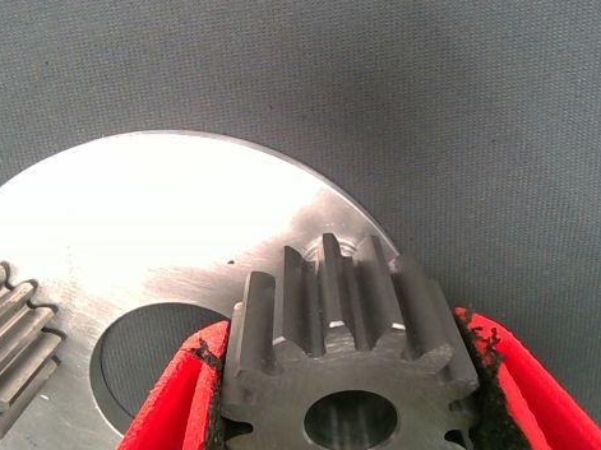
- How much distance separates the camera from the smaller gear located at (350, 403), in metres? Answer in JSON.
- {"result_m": 0.09}
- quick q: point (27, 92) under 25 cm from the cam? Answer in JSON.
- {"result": true}
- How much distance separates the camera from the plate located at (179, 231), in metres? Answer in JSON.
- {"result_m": 0.12}
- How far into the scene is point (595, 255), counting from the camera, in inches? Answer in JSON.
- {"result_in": 5}
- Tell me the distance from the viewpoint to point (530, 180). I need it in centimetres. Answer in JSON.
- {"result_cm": 12}
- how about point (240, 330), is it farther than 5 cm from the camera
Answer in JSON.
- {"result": true}
